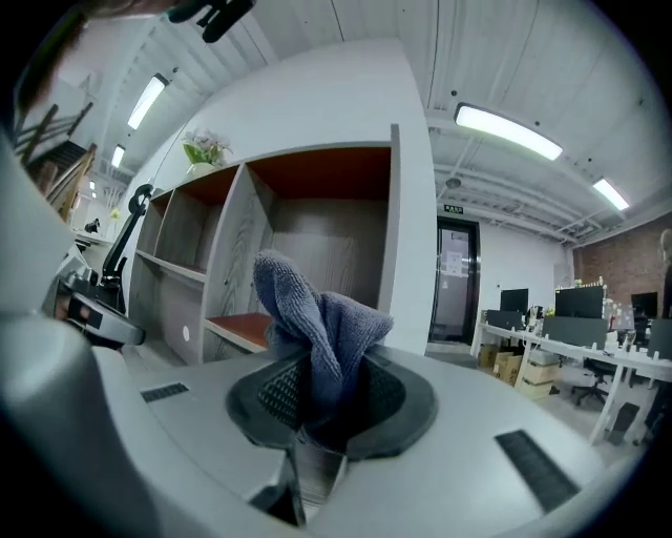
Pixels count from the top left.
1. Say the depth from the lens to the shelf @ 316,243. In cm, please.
31.5 cm
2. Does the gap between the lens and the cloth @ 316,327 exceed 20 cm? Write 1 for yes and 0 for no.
0
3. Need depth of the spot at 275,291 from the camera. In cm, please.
9.3 cm
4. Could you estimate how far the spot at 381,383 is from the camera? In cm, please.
6.6 cm
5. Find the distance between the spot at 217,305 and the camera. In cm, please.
22.1 cm
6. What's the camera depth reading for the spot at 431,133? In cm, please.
121.4 cm
